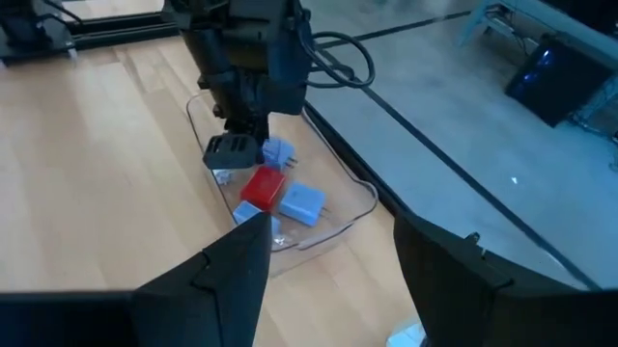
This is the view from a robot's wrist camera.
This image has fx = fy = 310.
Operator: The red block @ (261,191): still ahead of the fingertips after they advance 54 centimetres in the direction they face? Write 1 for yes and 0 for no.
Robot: 0
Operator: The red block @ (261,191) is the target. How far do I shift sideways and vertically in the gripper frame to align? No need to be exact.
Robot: To line the gripper up with the red block @ (261,191) in its own frame, it should move 8 centimetres left and 13 centimetres down.
